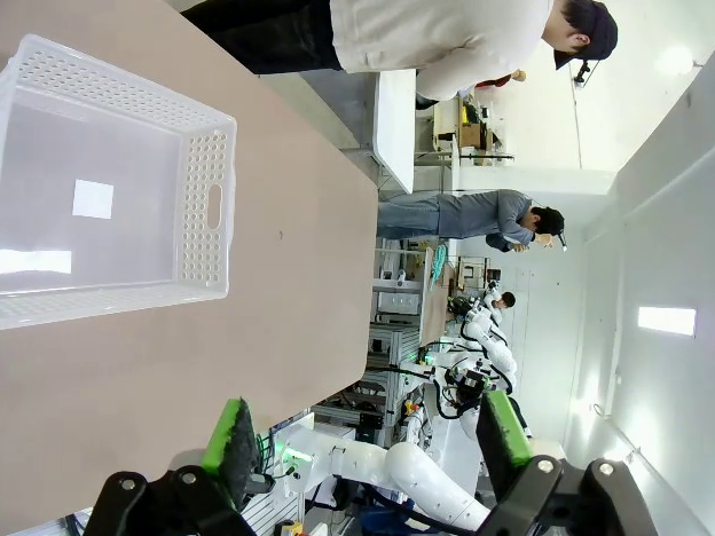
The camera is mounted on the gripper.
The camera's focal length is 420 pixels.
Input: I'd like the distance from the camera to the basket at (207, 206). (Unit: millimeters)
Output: about 462 mm
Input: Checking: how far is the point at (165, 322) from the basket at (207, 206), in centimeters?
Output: about 14.9 cm
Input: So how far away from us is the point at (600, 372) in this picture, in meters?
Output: about 3.836 m
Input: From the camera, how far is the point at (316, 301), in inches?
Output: about 34.2 in
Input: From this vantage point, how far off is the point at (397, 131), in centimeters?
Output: about 148.5 cm
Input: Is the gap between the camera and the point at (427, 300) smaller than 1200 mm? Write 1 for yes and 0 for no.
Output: 0
